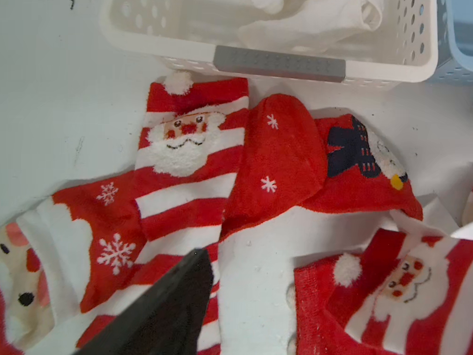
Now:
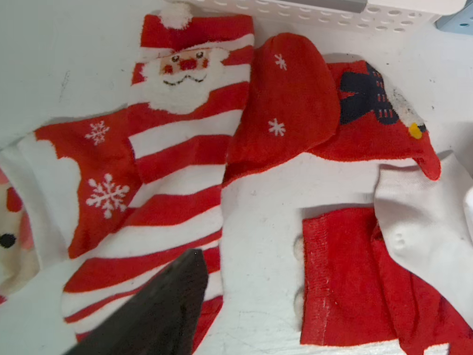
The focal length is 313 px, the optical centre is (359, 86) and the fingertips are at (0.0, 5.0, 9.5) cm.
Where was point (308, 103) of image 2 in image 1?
[297, 160]
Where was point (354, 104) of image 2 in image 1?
[339, 159]
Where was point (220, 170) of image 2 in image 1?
[217, 229]
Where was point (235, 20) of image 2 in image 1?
[231, 83]
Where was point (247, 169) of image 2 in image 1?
[242, 223]
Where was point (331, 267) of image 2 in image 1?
[321, 314]
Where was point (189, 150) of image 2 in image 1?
[189, 211]
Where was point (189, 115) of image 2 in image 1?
[189, 177]
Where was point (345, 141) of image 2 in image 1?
[332, 194]
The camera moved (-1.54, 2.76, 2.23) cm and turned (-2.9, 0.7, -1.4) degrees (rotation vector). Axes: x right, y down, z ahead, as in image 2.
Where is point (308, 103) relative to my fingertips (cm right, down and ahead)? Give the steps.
In image 1: (297, 160)
Lens distortion: small, but non-square pixels can throw off triangulation
Depth by eye ~ 21.2 cm
Right of the camera = (x - centre x) * depth / focal length = (308 - 359) * 21.2 / 313 = -3.5 cm
Down from the camera = (y - centre y) * depth / focal length = (103 - 86) * 21.2 / 313 = 1.2 cm
Offset = (right, down, depth) - fingertips = (-3.5, 1.2, 21.2) - (0.0, 5.0, 9.5) = (-3.5, -3.8, 11.7) cm
Is that point where the fingertips would close? no
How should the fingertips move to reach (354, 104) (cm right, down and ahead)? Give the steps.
In image 1: (339, 159)
Lens distortion: small, but non-square pixels can throw off triangulation
Depth by eye ~ 22.3 cm
Right of the camera = (x - centre x) * depth / focal length = (354 - 359) * 22.3 / 313 = -0.4 cm
Down from the camera = (y - centre y) * depth / focal length = (104 - 86) * 22.3 / 313 = 1.3 cm
Offset = (right, down, depth) - fingertips = (-0.4, 1.3, 22.3) - (0.0, 5.0, 9.5) = (-0.4, -3.7, 12.8) cm
Is that point where the fingertips would close? no
